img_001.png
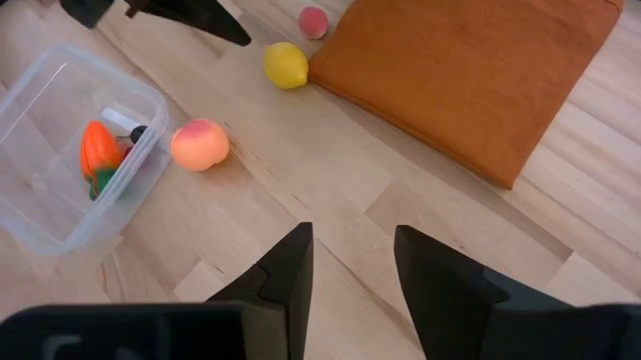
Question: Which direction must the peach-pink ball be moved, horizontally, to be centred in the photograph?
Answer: right

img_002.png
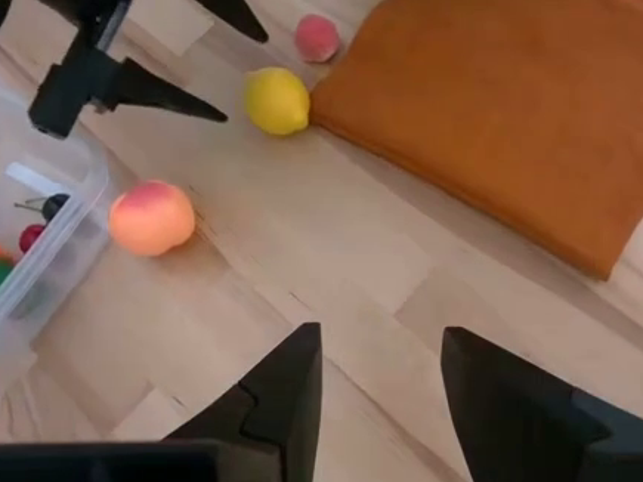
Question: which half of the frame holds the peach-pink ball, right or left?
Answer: left

